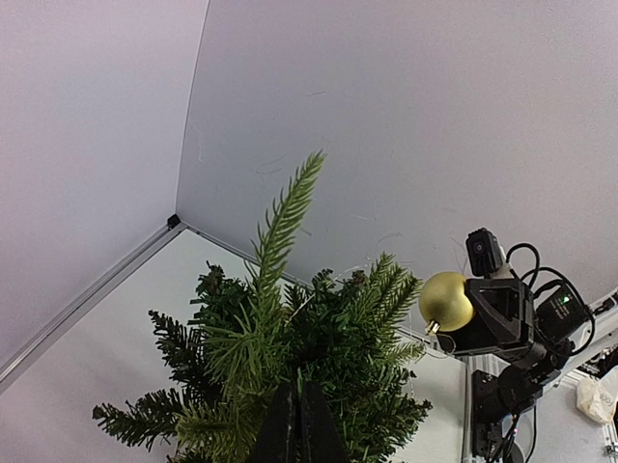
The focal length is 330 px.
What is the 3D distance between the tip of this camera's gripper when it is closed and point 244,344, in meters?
0.030

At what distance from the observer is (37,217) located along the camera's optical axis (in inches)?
14.36

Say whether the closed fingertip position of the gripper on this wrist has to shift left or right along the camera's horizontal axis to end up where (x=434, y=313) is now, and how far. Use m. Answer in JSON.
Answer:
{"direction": "right", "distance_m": 0.120}

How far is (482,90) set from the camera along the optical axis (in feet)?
1.422

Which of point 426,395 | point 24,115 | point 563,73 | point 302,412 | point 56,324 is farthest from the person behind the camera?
point 426,395

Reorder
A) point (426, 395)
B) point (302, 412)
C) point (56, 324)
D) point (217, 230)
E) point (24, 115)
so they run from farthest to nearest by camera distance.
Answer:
point (217, 230) → point (426, 395) → point (56, 324) → point (24, 115) → point (302, 412)

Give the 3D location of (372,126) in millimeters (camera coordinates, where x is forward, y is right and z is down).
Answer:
(523, 121, -165)

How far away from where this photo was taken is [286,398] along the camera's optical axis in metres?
0.081

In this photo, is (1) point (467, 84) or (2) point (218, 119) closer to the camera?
(1) point (467, 84)

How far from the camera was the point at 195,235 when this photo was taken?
711 millimetres

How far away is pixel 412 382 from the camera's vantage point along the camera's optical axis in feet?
1.815

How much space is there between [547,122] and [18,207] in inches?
31.37

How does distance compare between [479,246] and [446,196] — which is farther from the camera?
[446,196]

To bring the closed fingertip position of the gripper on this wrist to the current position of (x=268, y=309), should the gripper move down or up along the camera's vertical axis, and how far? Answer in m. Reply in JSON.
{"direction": "up", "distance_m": 0.022}

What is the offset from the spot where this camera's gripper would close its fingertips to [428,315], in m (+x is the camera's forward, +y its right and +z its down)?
(0.182, 0.117, 0.028)

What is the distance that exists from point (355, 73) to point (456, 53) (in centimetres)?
16.7

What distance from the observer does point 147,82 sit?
1.544ft

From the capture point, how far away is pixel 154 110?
1.708 ft

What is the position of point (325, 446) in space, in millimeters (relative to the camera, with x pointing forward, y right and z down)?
(60, 6, 48)

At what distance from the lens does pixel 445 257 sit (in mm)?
588

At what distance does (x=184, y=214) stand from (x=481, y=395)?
0.759 metres

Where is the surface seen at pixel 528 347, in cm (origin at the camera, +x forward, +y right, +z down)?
(26.3, 23.3, 12.4)

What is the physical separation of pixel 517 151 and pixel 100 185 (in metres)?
0.694

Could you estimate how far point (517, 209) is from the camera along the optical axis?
0.500 metres

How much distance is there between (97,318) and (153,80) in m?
0.415

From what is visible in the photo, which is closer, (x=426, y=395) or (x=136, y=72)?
(x=136, y=72)

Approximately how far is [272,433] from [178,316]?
1.728 feet
